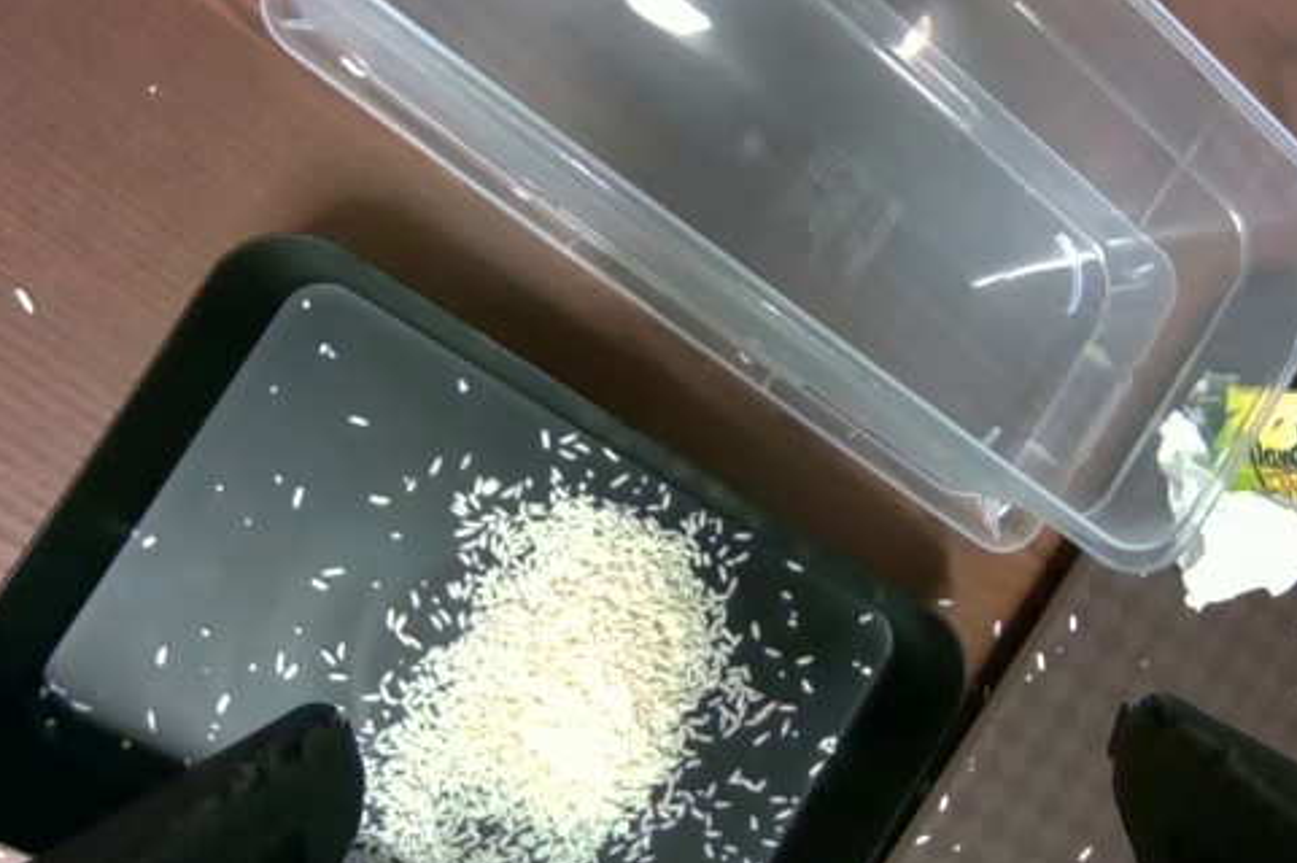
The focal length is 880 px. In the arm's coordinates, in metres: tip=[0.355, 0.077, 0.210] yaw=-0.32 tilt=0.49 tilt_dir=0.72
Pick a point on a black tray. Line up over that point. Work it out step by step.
Black tray: pixel (306, 343)
Going straight down, the gripper lands at: (563, 514)
Error right in the picture ~ -0.082 m
Error up in the picture ~ 0.057 m
Picture right, in the arm's axes = (cos(yaw), sin(yaw)) = (cos(-0.32), sin(-0.32)) = (0.949, -0.315)
Picture up, in the arm's axes = (-sin(yaw), cos(yaw)) = (0.315, 0.949)
Move = error right * picture right + error up * picture up = -0.082 * (0.949, -0.315) + 0.057 * (0.315, 0.949) = (-0.060, 0.080) m
New position = tip + move = (0.355, 0.077) + (-0.060, 0.080) = (0.295, 0.157) m
Distance to move = sqrt((-0.060)**2 + 0.080**2) = 0.100 m
Already lined up (within 0.02 m)? 0.100 >= 0.02, so no
